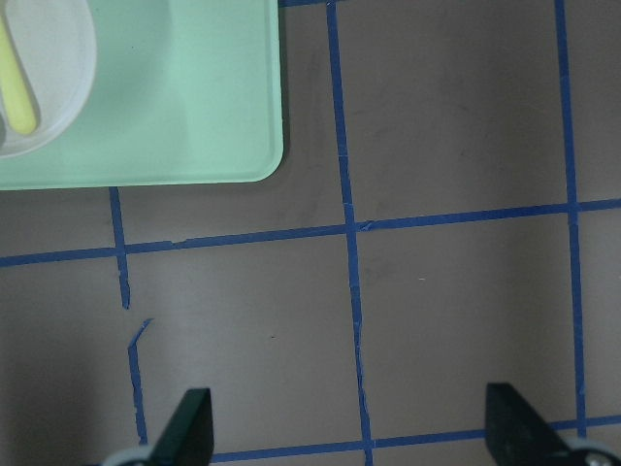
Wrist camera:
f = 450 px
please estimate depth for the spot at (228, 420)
0.500m
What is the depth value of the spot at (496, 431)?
0.137m
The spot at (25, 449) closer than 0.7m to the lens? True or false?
true
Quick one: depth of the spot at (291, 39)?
0.463m
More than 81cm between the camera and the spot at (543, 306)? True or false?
false
